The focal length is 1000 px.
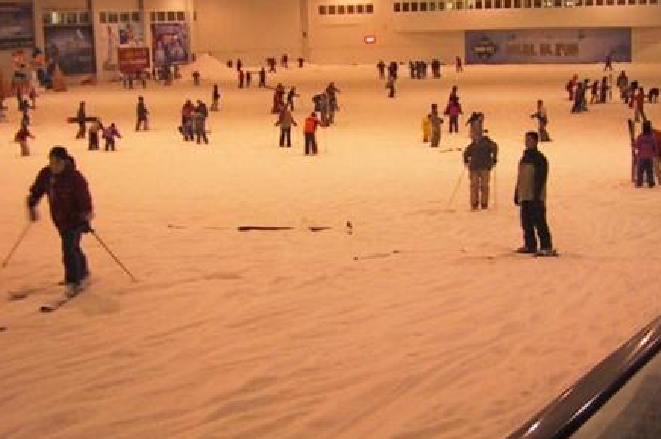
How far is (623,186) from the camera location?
1828 centimetres

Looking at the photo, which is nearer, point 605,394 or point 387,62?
point 605,394

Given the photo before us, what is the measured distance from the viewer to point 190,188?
1848cm

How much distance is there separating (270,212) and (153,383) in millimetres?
8376

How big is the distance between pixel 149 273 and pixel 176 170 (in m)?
10.4

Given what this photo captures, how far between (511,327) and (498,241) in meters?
4.44

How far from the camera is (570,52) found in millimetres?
67472

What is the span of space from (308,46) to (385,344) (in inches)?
2482

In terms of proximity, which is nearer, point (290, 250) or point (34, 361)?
point (34, 361)

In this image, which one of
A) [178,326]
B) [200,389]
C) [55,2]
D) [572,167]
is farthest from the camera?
[55,2]

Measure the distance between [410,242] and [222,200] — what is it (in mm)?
4792

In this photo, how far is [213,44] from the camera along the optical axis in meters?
71.3

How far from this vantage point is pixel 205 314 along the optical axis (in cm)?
934

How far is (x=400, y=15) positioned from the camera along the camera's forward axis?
224 ft

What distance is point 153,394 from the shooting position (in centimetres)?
709

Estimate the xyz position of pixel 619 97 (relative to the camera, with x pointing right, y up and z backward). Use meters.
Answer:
(11.33, 4.80, -39.65)

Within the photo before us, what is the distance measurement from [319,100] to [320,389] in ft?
77.3

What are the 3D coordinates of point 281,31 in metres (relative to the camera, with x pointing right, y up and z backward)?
(-3.47, 13.28, -70.13)

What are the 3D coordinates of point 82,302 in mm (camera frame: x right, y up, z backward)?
(-2445, -815, -9812)

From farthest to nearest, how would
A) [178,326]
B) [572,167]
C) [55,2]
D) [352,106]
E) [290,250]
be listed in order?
[55,2] → [352,106] → [572,167] → [290,250] → [178,326]

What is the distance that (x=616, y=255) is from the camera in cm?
1230

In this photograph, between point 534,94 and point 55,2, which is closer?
point 534,94

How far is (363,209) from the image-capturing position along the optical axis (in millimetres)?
15855
